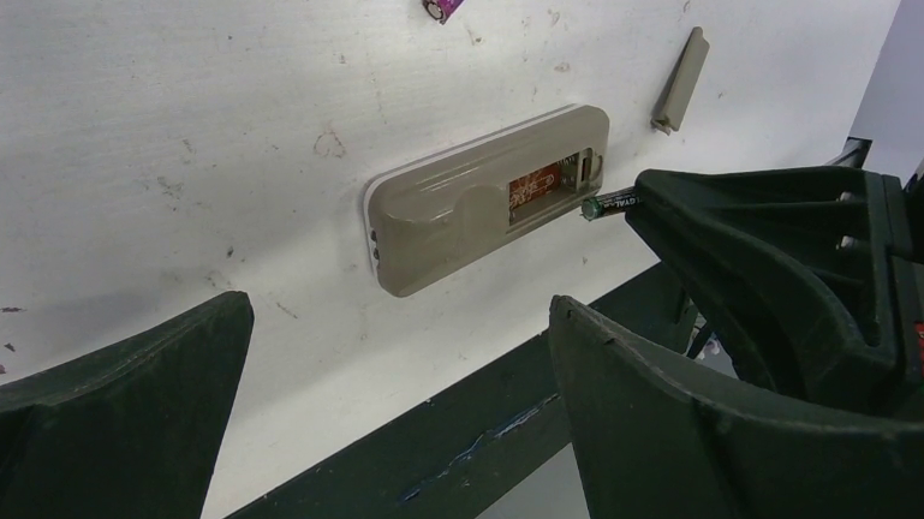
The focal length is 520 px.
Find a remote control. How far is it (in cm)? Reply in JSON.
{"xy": [451, 208], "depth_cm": 20.0}
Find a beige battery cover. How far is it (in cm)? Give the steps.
Location: (679, 79)
Edge pixels: (662, 130), (701, 28)
Size in the image = √((701 − 662)² + (130 − 28)²) = 109 px
True size ≈ 6.1 cm
Distance = focal length × true size ÷ size in the image = 520 × 6.1 ÷ 109 = 29.1 cm
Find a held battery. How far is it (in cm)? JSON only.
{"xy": [609, 203], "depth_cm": 22.5}
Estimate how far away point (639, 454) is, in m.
0.09
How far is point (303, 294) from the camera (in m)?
0.20
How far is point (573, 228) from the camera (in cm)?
29.5
